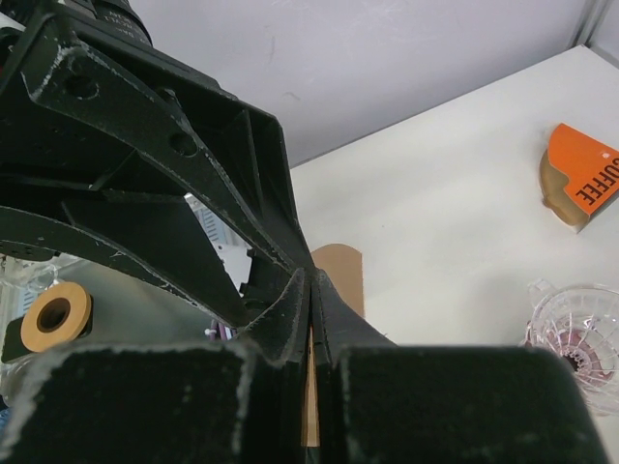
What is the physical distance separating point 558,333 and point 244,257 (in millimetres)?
343

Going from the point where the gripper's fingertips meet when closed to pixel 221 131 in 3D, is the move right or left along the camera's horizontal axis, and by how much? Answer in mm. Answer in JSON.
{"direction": "left", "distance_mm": 38}

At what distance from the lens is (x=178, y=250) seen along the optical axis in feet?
0.578

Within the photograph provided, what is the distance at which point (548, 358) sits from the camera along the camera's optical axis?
3.3 cm

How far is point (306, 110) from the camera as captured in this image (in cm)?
69.9

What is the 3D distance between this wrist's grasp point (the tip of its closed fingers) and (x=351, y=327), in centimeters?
6.2

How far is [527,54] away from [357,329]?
2.931 feet

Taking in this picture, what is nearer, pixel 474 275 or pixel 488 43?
pixel 474 275

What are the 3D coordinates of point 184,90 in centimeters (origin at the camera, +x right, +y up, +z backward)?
(-4.7, 5.2, -13.5)

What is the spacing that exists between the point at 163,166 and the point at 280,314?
7.0 cm

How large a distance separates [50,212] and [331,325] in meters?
0.119

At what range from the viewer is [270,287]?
0.455 m

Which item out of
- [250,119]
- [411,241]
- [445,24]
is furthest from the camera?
[445,24]

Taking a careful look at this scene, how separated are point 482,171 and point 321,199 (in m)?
0.281

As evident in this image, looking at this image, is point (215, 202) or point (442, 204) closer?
point (215, 202)

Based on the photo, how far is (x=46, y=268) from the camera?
72.2cm

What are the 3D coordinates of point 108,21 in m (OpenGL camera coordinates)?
(-0.079, 0.082, -0.145)

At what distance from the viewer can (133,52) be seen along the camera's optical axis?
0.113 m

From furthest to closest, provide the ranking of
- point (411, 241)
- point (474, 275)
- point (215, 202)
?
point (411, 241)
point (474, 275)
point (215, 202)

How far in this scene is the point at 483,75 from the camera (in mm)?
771

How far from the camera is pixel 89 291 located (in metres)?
0.681

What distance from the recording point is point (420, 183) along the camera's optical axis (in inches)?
26.00

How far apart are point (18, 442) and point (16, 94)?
119 mm

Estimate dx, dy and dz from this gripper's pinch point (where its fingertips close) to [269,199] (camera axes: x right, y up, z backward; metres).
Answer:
(-0.018, 0.032, -0.018)

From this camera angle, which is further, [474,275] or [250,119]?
[474,275]

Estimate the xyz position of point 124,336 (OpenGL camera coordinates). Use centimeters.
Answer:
(-31.3, -16.9, -61.9)

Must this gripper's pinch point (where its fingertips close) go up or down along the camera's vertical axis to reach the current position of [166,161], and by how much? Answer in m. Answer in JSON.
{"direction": "up", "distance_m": 0.041}
